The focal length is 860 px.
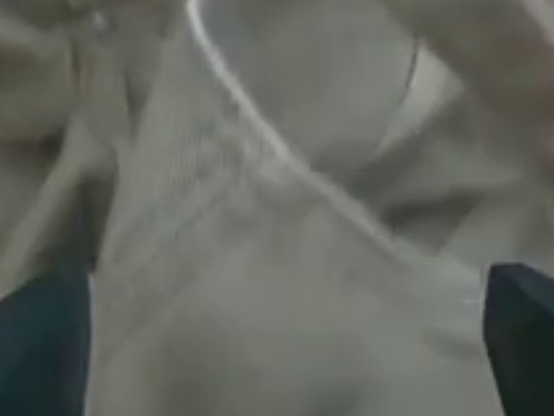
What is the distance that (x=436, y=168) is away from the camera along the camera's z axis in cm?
18.6

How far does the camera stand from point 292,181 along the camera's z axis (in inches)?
5.00

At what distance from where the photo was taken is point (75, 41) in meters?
0.203

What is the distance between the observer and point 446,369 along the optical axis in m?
0.133

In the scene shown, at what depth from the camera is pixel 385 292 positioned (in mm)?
131

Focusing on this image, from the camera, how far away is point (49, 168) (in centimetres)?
20.0

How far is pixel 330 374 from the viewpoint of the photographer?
5.21 inches

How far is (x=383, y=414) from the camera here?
0.133 meters

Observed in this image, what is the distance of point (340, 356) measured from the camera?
0.132m
